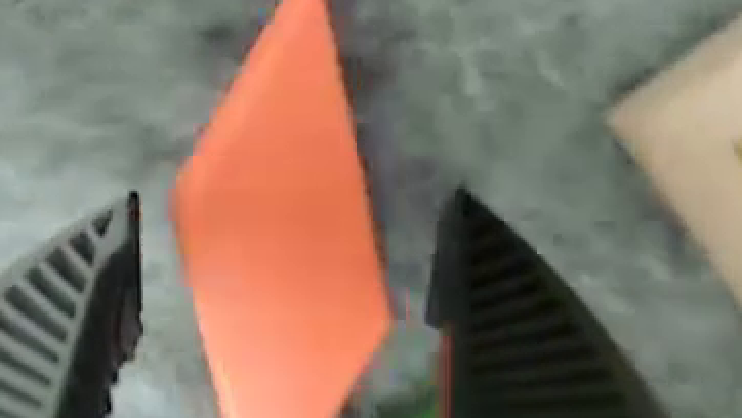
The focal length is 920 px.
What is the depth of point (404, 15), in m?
0.121
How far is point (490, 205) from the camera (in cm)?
12.8
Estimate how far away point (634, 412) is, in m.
0.086
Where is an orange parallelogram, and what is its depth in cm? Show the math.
Position in the image: (281, 234)
Edge pixels: (185, 271), (375, 230)
Size in pixels = sqrt((375 - 185)**2 + (271 - 230)**2) = 194 px
Physical size ~ 2.4 cm
Depth = focal length * physical size / size in pixels = 920 * 2.4 / 194 = 11.4 cm
